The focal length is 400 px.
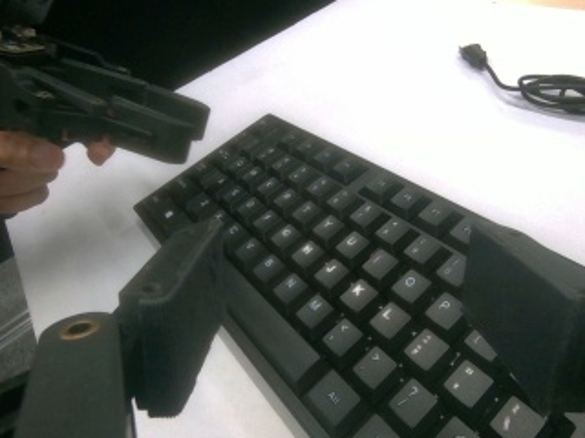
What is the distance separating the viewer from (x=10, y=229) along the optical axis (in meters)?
0.334

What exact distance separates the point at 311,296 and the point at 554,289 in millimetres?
133

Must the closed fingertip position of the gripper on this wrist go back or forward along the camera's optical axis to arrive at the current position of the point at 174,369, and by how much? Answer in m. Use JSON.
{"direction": "back", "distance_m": 0.041}

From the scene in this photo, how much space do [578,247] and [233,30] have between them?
459 millimetres

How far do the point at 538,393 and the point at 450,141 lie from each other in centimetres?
22.5

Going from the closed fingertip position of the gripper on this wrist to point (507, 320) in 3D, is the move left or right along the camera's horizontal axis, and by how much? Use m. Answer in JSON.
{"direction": "right", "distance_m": 0.030}

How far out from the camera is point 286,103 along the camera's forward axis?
14.32 inches

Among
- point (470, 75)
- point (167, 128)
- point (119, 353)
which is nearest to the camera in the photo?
point (119, 353)

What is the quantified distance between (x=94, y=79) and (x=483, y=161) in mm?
243

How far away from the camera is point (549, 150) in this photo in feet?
0.781

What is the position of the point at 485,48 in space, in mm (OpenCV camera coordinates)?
(170, -151, 342)

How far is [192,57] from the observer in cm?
49.8

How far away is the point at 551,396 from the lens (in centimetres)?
6.7

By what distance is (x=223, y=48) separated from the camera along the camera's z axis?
0.508 metres

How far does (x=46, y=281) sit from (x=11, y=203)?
0.058m

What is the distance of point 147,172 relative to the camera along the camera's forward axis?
341 mm

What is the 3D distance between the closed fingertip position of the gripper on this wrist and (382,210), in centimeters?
10.3

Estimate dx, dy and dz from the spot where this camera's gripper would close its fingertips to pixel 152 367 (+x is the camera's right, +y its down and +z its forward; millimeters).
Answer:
(-38, 19, -42)

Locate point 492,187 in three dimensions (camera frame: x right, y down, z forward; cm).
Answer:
(11.9, -1.9, 23.0)

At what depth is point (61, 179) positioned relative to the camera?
370 millimetres

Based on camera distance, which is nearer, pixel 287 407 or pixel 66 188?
pixel 287 407

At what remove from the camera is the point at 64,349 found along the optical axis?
62 mm

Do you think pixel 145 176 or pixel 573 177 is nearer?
pixel 573 177

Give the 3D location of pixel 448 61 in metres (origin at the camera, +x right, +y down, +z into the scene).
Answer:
(0.138, -0.140, 0.344)

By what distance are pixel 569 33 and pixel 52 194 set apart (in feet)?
1.528

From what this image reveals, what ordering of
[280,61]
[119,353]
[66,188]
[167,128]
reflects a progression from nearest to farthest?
[119,353] → [167,128] → [66,188] → [280,61]

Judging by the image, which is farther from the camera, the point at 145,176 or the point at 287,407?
the point at 145,176
